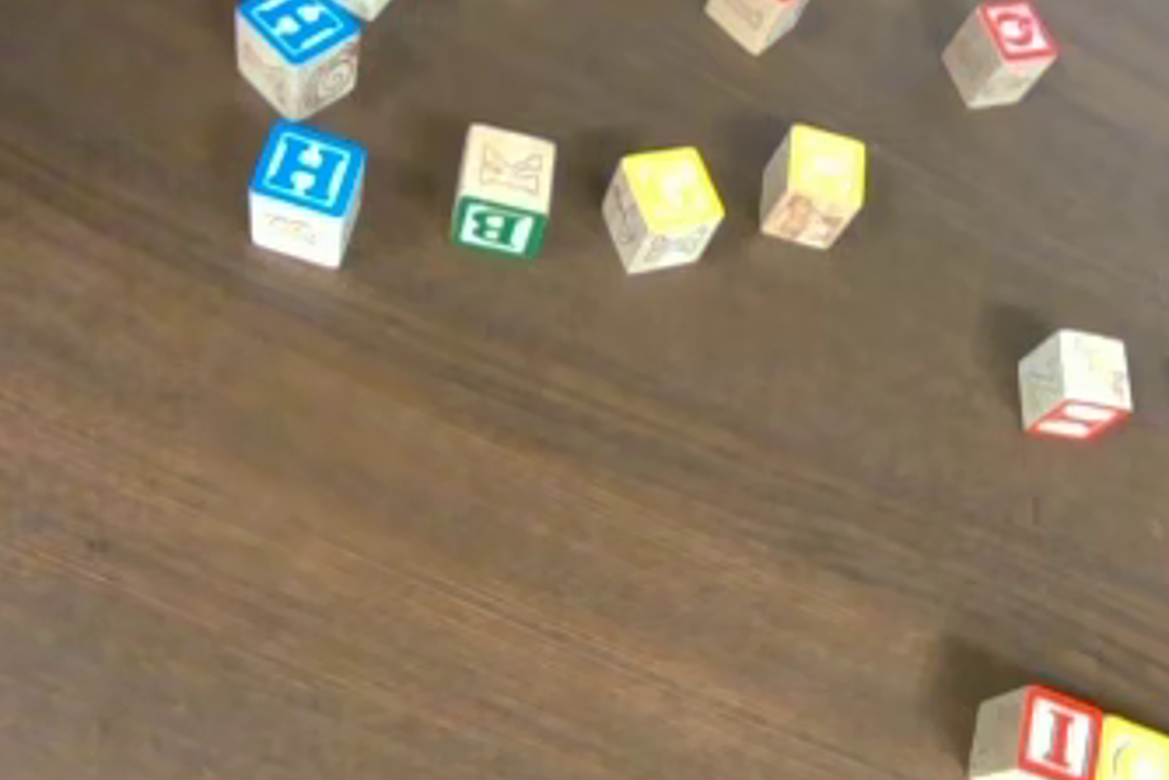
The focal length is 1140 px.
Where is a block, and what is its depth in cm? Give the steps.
Location: (292, 26)
Edge pixels: (256, 88), (338, 6)
Size in pixels = sqrt((338 - 256)^2 + (88 - 6)^2) = 116 px
Physical size ≈ 4.0 cm
Distance = focal length * physical size / size in pixels = 1140 * 4.0 / 116 = 39.3 cm
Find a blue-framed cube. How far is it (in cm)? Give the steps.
Location: (309, 183)
Edge pixels: (287, 255), (323, 134)
Size in pixels = sqrt((323 - 287)^2 + (255 - 134)^2) = 126 px
Physical size ≈ 4.1 cm
Distance = focal length * physical size / size in pixels = 1140 * 4.1 / 126 = 37.1 cm
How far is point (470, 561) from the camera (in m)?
0.369
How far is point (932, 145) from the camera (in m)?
0.489
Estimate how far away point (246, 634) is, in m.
0.341
